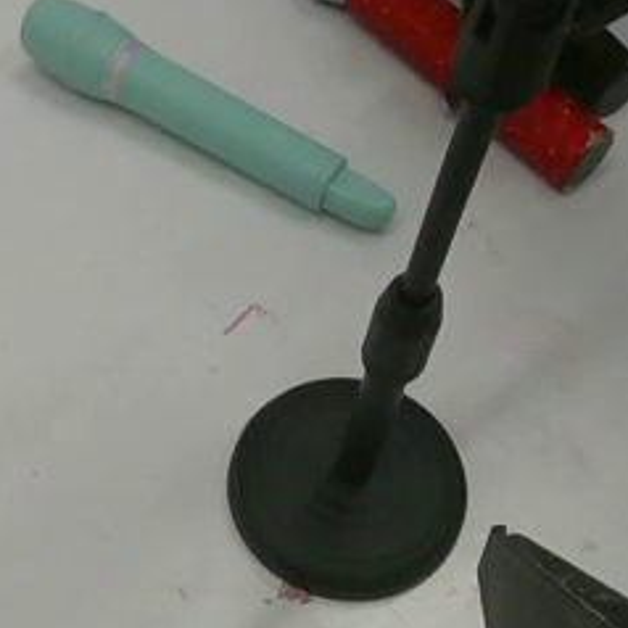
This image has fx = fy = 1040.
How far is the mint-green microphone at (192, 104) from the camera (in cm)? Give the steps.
Actual size ≈ 23.4 cm
Edge pixels: (24, 18), (395, 208)
Size in the image = √((395 - 24)² + (208 - 18)²) = 417 px
Depth = focal length × actual size / size in the image = 1040 × 23.4 / 417 = 58.4 cm
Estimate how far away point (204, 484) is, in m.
0.481
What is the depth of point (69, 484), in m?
0.476
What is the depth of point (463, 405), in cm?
51.1
